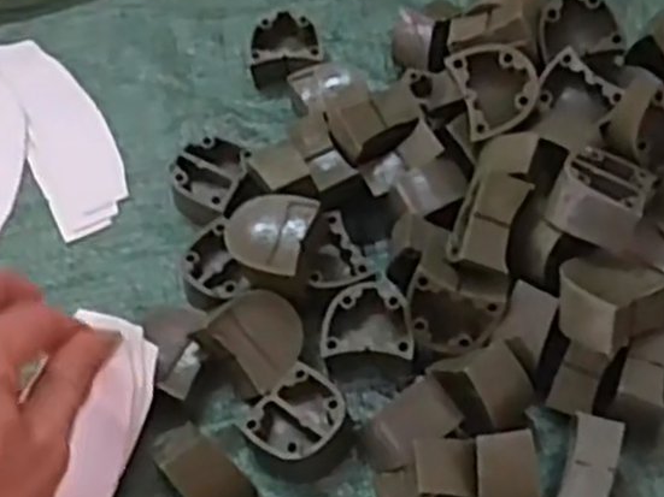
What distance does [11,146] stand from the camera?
0.543 metres

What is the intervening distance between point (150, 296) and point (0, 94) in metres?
0.174

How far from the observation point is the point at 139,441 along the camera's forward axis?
1.385ft

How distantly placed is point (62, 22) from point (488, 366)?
1.182 ft

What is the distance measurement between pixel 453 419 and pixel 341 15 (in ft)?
0.953

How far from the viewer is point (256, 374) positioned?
430mm

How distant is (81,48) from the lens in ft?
1.899

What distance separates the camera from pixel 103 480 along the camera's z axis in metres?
0.414

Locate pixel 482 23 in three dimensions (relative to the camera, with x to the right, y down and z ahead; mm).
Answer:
(81, -120, 494)

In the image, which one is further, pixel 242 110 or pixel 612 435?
pixel 242 110

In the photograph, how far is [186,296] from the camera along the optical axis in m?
0.481

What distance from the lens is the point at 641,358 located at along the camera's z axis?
1.322 ft

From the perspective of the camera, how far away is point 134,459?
1.398 ft

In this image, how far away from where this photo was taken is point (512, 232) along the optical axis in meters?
0.426

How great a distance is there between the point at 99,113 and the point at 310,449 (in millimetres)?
254

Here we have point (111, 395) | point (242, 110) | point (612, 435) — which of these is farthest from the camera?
point (242, 110)

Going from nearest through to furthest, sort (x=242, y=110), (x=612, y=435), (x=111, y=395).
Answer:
(x=612, y=435) → (x=111, y=395) → (x=242, y=110)

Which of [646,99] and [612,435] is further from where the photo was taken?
[646,99]

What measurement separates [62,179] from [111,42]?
0.104 meters

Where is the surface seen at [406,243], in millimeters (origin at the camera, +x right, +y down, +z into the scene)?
(36, -2, 436)

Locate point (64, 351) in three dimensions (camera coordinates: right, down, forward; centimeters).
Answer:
(-10.9, 4.3, 38.0)

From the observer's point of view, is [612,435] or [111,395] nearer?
[612,435]

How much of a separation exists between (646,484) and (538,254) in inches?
4.62
